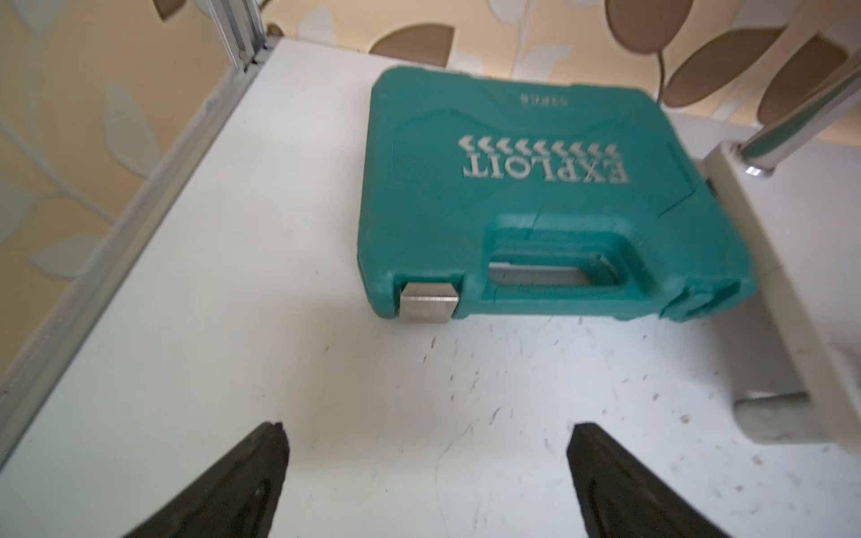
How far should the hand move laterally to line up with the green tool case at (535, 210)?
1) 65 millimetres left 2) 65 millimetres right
2
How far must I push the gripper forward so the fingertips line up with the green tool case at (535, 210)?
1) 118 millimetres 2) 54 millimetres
1
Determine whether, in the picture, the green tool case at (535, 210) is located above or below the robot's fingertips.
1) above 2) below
1
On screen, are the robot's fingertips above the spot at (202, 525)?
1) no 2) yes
2
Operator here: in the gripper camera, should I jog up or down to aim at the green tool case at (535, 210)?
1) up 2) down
1
